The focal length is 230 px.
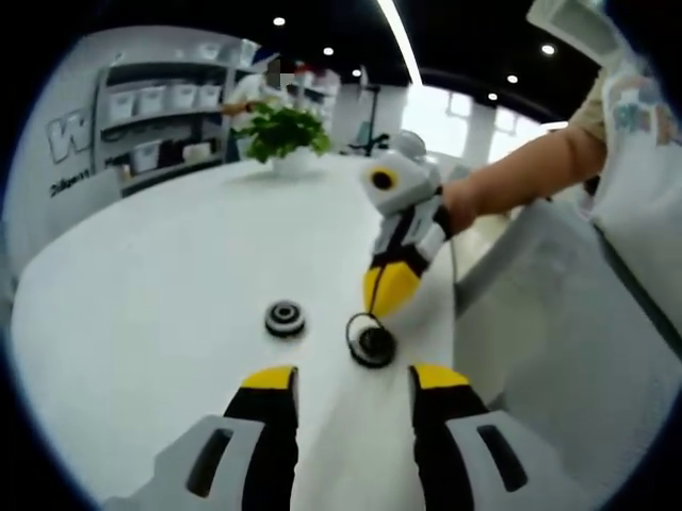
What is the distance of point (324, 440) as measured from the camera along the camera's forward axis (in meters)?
0.13

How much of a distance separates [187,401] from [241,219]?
0.39m

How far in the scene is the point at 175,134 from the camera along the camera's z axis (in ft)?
5.24

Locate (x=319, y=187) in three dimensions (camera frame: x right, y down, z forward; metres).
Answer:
(-0.097, -0.239, 0.703)

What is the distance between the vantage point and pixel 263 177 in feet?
2.65

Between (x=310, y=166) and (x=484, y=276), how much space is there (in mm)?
1011

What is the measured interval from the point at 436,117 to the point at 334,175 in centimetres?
434.7

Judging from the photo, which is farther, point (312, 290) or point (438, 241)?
point (312, 290)

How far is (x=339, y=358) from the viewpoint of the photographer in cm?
20.4

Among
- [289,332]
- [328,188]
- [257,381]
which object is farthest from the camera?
[328,188]

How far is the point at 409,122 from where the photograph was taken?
13.144 ft

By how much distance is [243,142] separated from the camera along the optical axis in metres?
1.15

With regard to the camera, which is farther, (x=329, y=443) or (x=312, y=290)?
(x=312, y=290)

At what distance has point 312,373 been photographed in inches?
7.30

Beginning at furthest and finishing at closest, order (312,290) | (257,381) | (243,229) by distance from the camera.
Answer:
(243,229) → (312,290) → (257,381)

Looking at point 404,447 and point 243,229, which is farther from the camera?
point 243,229

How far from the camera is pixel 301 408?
0.15 metres

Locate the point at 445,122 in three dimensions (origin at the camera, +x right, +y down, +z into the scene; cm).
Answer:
(201.6, -289.8, 377.8)

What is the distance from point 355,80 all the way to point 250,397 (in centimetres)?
547.9

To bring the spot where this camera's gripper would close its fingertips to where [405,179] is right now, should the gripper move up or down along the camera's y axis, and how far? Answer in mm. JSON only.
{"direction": "up", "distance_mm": 140}

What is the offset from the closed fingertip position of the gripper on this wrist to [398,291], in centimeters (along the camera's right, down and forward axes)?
(3.5, -3.5, 6.1)

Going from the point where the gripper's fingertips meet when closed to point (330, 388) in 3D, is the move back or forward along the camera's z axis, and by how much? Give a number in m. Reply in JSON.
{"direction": "forward", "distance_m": 0.059}

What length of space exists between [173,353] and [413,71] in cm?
513.9

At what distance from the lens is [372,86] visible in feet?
5.35

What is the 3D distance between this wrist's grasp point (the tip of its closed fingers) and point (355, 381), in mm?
84

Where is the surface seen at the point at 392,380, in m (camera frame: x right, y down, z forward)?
(0.040, 0.110, 0.186)

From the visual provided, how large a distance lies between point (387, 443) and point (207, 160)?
2.59 m
